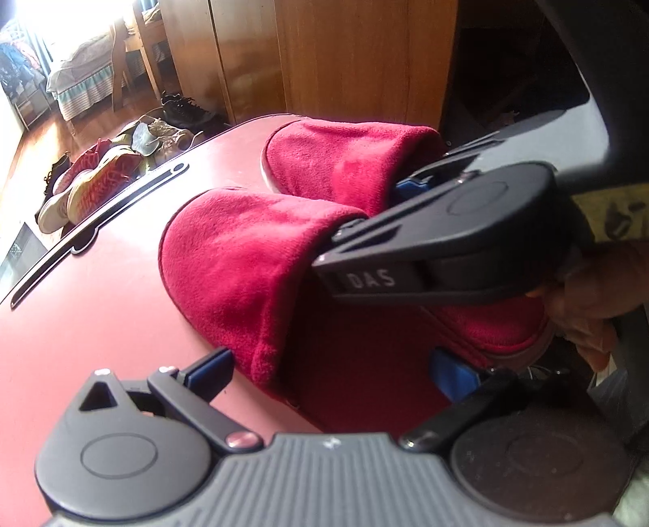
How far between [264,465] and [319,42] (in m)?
0.375

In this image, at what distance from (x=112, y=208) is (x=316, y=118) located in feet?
0.913

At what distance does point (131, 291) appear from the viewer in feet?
0.666

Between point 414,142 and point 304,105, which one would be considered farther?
point 304,105

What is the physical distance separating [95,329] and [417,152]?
0.270 metres

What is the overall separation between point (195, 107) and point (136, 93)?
100.7cm

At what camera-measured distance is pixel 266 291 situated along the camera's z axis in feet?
0.426

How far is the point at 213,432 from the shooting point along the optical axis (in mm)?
63

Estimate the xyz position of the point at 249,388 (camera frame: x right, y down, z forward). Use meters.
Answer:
(-0.046, 0.062, 0.161)

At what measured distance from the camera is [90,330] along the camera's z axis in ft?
0.608

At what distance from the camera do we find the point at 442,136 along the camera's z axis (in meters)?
0.276

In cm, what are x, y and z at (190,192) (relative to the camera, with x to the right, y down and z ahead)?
(-13.4, -8.3, 26.0)

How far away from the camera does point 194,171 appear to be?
0.915ft

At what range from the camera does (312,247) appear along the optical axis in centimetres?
12.9

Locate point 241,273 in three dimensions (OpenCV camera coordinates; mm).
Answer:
(-43, -3, 142)

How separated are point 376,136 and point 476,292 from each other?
0.496ft

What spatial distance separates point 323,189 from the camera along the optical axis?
7.62 inches

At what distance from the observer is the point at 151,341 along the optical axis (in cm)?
17.9

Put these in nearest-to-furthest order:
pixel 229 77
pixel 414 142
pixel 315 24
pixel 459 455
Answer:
pixel 459 455 < pixel 414 142 < pixel 315 24 < pixel 229 77

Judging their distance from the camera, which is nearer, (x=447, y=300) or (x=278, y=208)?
(x=447, y=300)

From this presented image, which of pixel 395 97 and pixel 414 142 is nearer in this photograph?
pixel 414 142

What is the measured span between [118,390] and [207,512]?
0.190 feet

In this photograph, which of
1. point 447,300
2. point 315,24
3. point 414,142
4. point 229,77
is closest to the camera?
point 447,300
